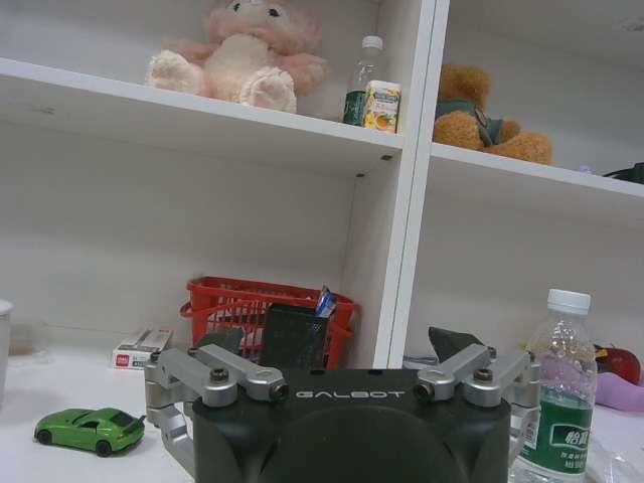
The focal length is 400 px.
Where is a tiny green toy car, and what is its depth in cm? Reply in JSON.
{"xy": [92, 430], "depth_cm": 30.7}
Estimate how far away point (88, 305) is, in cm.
66.8
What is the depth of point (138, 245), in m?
0.682
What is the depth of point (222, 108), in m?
0.470
